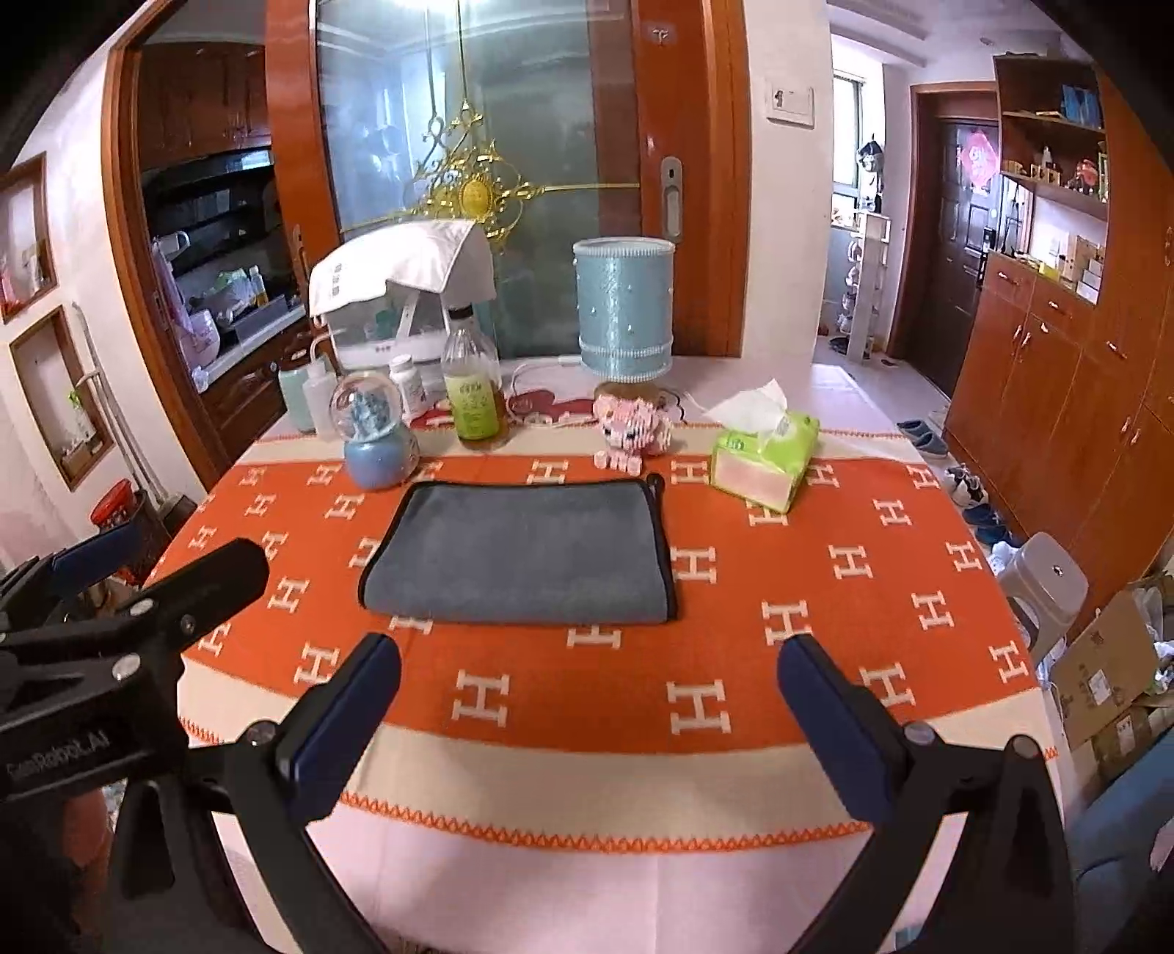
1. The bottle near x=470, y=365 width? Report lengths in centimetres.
Close to 7 cm.
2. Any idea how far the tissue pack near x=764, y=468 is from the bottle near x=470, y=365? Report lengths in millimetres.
About 363 mm apart.
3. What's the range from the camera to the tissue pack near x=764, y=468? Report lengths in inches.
18 in.
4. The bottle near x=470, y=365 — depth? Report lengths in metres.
0.52 m, roughly.
